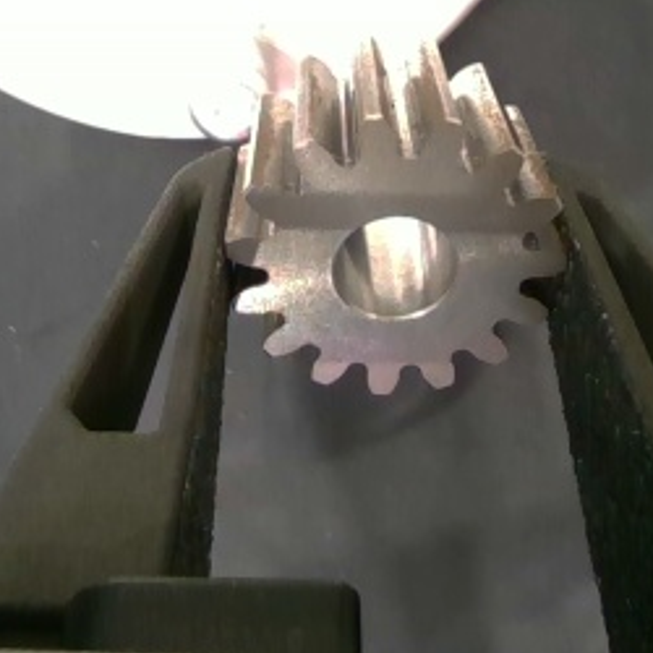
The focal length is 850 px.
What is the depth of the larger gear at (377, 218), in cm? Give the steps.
Physical span ~ 3.9 cm
Edge pixels: (229, 237), (558, 196)
Apparent span = sqrt((558 - 229)**2 + (237 - 196)**2) = 332 px
Distance from the camera = focal length * physical span / apparent span = 850 * 3.9 / 332 = 10.0 cm
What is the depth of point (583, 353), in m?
0.098
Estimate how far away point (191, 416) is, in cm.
7.8
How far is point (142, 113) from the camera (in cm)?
17.4
